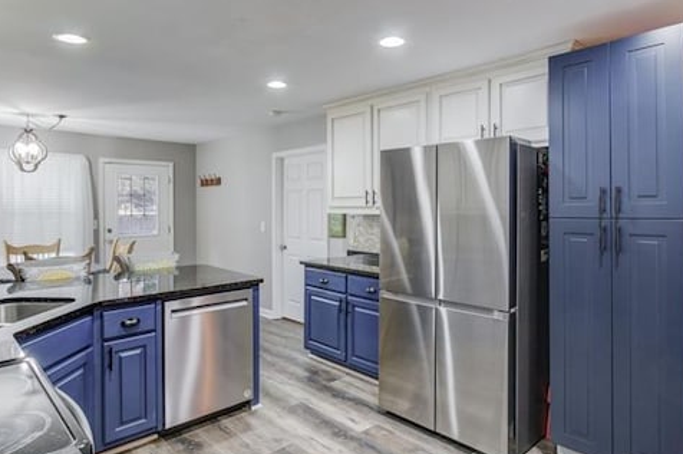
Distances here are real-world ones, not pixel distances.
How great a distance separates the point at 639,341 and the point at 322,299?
2453 millimetres

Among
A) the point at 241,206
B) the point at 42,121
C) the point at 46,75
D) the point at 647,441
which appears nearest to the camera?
the point at 647,441

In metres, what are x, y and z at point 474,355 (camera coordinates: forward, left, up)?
(2.59, -0.76, -0.72)

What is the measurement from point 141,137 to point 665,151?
6.10m

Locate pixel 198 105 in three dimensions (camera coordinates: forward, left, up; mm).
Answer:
(4342, 1362, 1167)

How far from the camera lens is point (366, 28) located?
2.40 m

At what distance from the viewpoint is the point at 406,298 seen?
2927mm

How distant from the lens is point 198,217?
7.09 meters

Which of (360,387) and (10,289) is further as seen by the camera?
(360,387)

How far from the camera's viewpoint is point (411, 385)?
9.56ft

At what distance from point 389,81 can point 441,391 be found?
7.32 ft

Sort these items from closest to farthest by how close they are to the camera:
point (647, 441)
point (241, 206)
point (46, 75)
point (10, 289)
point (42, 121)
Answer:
point (647, 441), point (10, 289), point (46, 75), point (42, 121), point (241, 206)

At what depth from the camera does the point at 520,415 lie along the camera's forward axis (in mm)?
2527

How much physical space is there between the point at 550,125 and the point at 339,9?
1.33 meters

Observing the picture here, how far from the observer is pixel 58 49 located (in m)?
2.81

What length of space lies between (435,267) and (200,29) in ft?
6.27

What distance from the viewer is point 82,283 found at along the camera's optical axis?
2.93 meters

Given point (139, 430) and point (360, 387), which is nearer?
point (139, 430)

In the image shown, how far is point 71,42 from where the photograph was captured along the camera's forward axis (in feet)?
8.77

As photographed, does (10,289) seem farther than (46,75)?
No

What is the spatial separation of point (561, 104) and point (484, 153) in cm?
50

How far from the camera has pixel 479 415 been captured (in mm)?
2567

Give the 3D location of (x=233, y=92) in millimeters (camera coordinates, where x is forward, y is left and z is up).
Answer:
(3859, 921, 1152)
